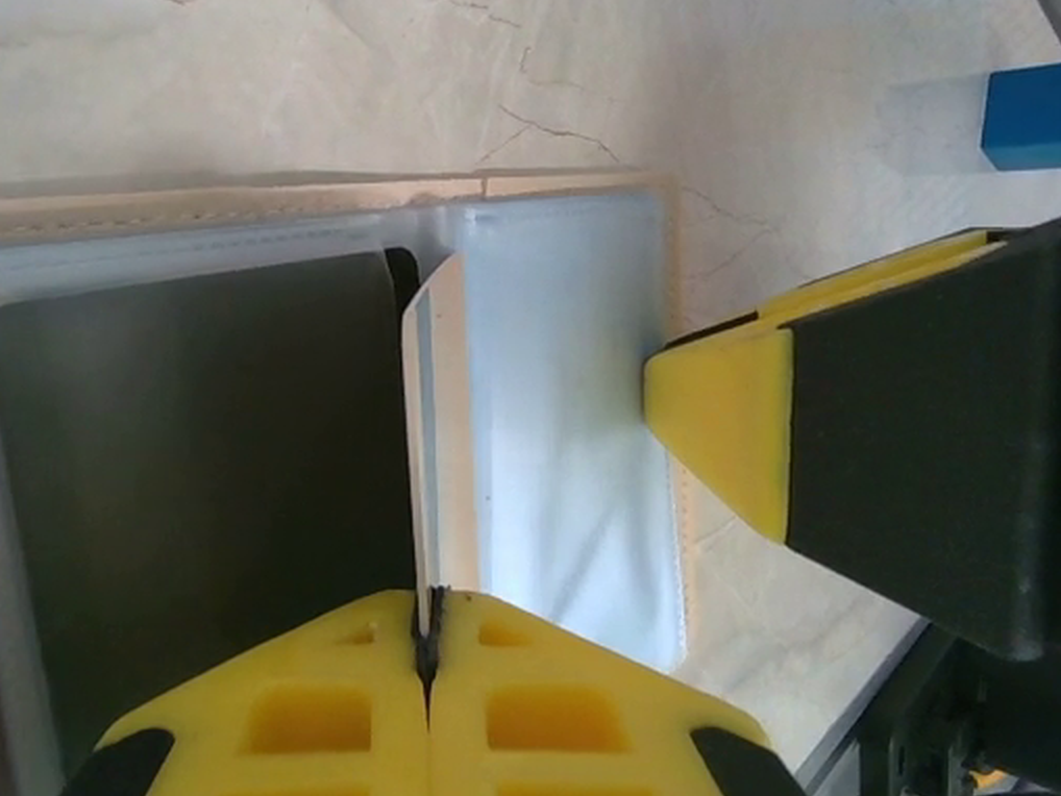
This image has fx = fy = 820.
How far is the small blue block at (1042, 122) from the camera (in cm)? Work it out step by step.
Real span: about 3.9 cm
Endpoints: (1042, 67), (1042, 167)
Span in the image = 167 - 67 = 100 px
Depth = focal length * real span / span in the image = 820 * 3.9 / 100 = 32.0 cm
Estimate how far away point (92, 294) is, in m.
0.091
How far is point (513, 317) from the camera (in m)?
0.138
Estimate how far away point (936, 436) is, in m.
0.114
